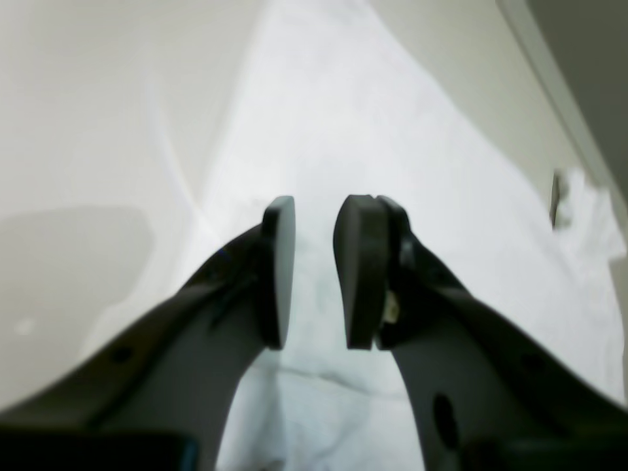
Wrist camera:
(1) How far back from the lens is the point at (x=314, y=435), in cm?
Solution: 24.3 centimetres.
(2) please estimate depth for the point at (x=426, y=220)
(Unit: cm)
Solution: 29.4 centimetres.
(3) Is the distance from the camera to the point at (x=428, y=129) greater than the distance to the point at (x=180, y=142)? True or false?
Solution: True.
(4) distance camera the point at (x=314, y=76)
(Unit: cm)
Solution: 24.8 centimetres.
